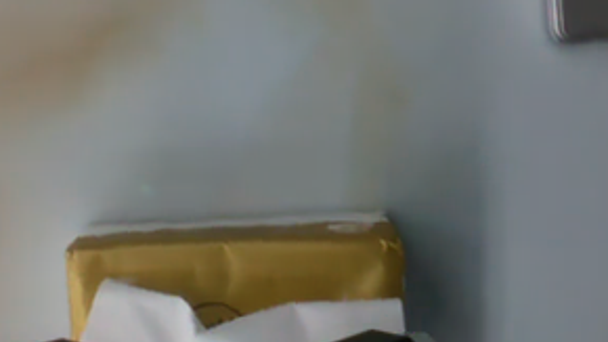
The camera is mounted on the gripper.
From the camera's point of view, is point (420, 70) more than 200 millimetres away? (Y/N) Y
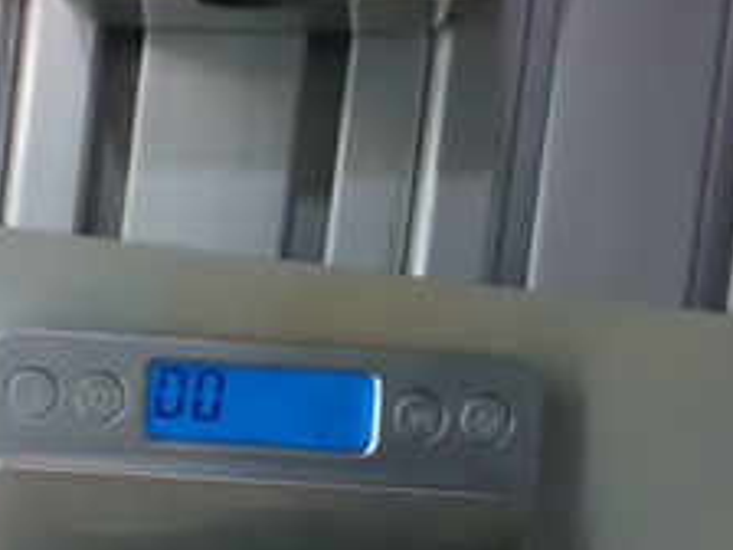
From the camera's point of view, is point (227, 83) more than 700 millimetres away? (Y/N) N
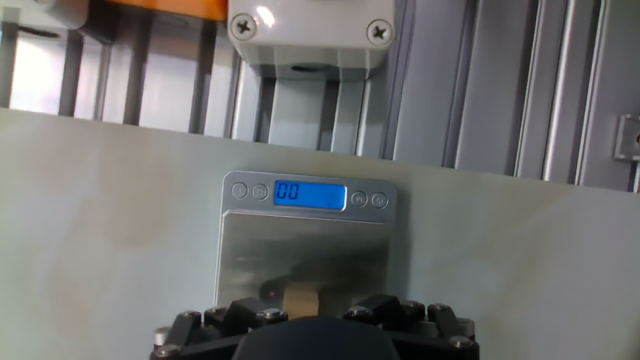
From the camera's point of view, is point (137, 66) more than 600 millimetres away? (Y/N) N
